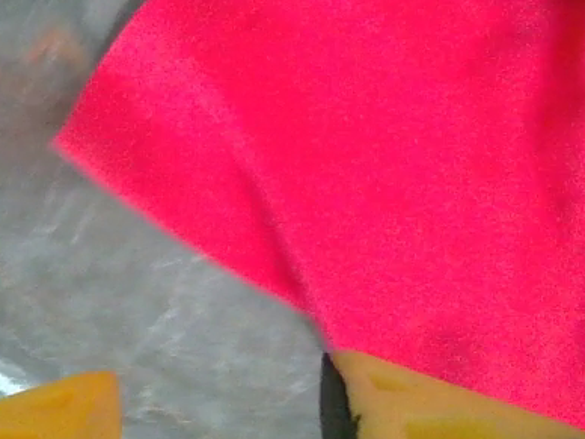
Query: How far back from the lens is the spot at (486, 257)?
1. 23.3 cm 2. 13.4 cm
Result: 1. 23.3 cm
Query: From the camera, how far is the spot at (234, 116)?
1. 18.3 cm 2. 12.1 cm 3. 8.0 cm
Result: 1. 18.3 cm
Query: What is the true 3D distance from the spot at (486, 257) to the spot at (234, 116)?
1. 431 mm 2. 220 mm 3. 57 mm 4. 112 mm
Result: 4. 112 mm
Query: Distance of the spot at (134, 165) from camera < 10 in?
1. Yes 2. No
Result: 1. Yes
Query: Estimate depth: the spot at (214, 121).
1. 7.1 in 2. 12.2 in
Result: 1. 7.1 in
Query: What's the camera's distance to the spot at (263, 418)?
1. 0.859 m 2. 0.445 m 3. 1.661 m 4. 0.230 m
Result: 4. 0.230 m
